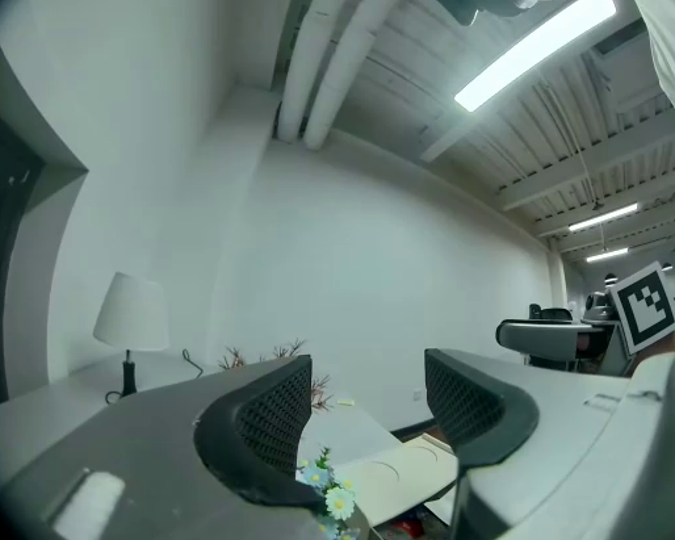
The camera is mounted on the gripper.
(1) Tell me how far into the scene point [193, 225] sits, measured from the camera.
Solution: 0.953 metres
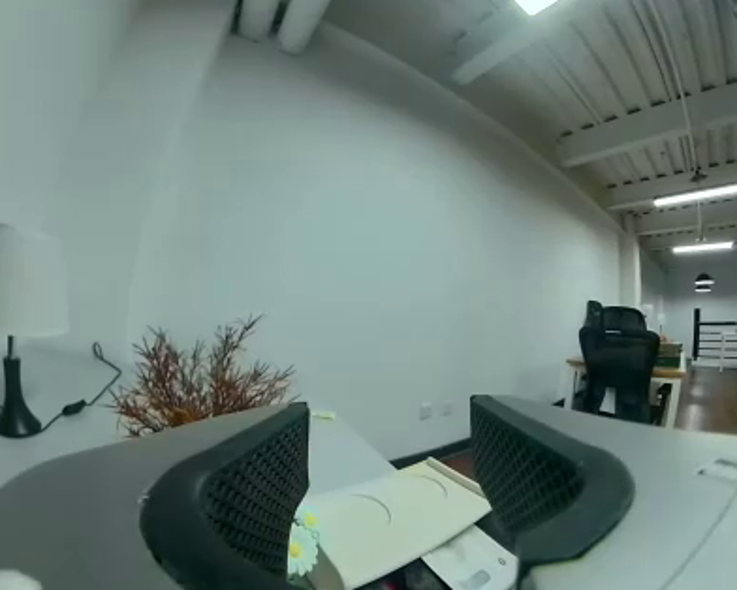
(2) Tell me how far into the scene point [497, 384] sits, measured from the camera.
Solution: 2.099 metres
